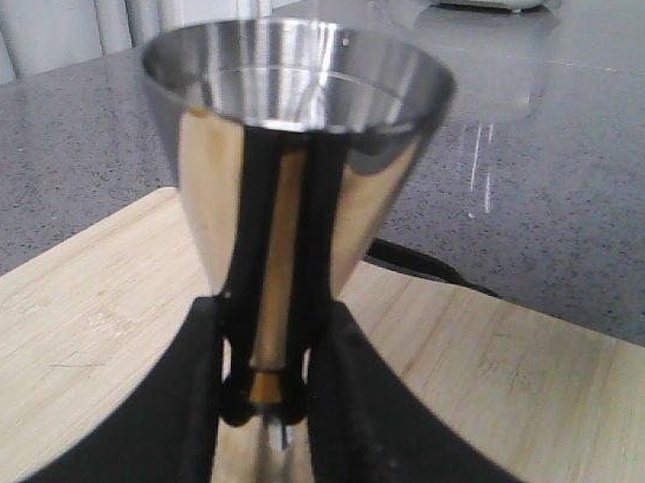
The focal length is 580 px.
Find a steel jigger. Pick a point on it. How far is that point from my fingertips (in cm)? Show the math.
Where the fingertips would meet: at (268, 340), depth ≈ 11.6 cm
Steel jigger: at (315, 92), depth ≈ 11.0 cm
Forward = object depth - fingertip depth = 11.0 - 11.6 = -0.6 cm
Right of the fingertips ≈ 0.9 cm
Down from the fingertips ≈ -4.9 cm
Straight-line distance = sqrt(forward^2 + right^2 + down^2) = sqrt((-0.6)^2 + 0.9^2 + (-4.9)^2) = 5.0 cm
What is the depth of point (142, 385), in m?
0.076
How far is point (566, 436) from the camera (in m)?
0.186
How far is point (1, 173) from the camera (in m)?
0.404
